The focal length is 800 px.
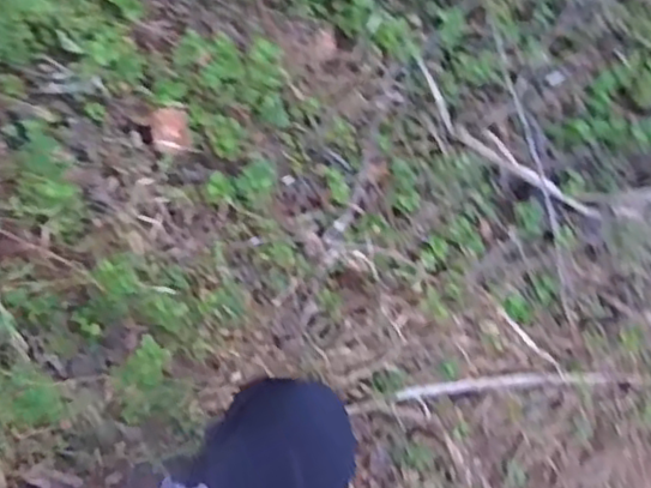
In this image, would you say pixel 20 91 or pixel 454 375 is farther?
pixel 454 375

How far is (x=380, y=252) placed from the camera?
5.407ft

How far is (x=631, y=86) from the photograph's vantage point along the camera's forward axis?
6.376 ft

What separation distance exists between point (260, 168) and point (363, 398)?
1.531ft

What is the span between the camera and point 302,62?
5.890 feet

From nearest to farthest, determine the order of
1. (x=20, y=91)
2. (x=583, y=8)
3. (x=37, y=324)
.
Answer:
(x=37, y=324) → (x=20, y=91) → (x=583, y=8)

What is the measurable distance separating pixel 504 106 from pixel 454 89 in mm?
127

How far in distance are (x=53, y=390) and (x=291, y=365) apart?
44.8 cm

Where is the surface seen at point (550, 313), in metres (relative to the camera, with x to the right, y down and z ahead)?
(0.482, 0.149, 1.742)

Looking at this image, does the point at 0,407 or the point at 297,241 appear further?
the point at 297,241

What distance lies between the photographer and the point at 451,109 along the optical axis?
187.1 cm

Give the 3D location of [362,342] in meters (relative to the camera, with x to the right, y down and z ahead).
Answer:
(0.069, 0.185, 1.508)

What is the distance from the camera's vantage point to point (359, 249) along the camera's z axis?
161.6cm

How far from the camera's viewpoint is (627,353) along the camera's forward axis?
1807mm

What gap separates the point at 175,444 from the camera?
1.270 metres

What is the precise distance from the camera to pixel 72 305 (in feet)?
4.365

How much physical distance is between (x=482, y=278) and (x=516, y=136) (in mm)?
412

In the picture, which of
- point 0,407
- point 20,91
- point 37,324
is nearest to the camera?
point 0,407

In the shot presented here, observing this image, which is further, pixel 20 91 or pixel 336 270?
pixel 336 270

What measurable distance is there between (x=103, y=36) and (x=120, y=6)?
12.4 cm

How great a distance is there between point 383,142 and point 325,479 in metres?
1.109

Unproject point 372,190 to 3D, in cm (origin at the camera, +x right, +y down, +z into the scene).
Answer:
(9.9, -11.4, 171.2)

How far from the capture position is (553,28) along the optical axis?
1.964m
